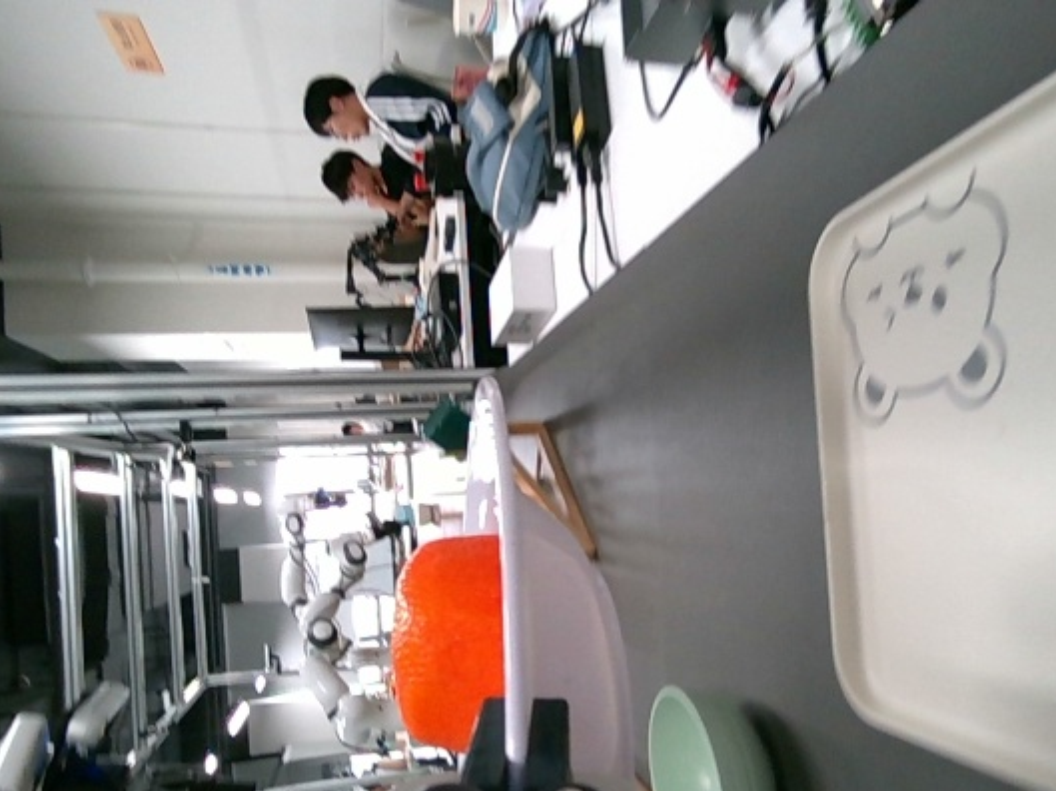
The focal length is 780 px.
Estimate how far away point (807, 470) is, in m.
0.46
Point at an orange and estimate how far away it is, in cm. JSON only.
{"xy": [450, 640], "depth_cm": 19.8}
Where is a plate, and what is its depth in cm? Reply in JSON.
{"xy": [565, 622], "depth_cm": 17.1}
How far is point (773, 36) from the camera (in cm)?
48.0
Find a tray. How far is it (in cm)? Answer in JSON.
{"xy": [1033, 502], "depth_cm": 30.3}
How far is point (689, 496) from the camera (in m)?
0.64
